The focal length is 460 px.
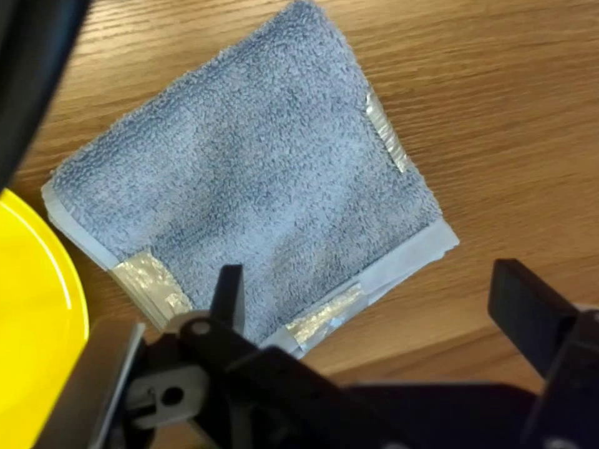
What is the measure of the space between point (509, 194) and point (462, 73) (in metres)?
0.09

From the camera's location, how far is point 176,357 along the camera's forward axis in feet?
0.36

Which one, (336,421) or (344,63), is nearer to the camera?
(336,421)

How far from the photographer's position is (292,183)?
0.27 meters

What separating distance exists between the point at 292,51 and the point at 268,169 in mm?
66

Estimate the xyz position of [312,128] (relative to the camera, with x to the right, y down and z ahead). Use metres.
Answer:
(0.008, -0.055, 0.262)

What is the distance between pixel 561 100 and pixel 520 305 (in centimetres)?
21.3

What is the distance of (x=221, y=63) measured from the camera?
0.798ft

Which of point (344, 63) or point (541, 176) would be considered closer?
point (344, 63)

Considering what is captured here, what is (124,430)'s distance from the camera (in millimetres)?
88

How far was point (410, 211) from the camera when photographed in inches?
11.39

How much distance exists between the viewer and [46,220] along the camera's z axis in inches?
9.72

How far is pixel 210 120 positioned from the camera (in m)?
0.25

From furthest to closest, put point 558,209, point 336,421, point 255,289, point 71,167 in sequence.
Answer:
point 558,209
point 255,289
point 71,167
point 336,421

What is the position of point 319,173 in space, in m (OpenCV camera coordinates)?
(0.011, -0.030, 0.270)

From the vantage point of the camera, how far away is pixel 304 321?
289 millimetres

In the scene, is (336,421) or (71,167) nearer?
(336,421)

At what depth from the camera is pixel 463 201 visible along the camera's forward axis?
30.1 centimetres

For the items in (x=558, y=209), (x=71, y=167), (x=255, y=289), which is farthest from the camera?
(x=558, y=209)

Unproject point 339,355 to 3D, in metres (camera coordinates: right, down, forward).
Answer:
(0.027, 0.088, 0.309)

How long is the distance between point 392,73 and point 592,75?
0.14 meters

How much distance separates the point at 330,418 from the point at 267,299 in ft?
0.68

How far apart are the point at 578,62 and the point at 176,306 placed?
0.29 meters
